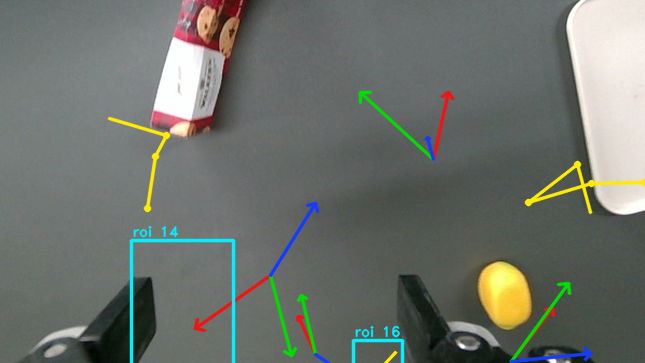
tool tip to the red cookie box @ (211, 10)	0.31 m.
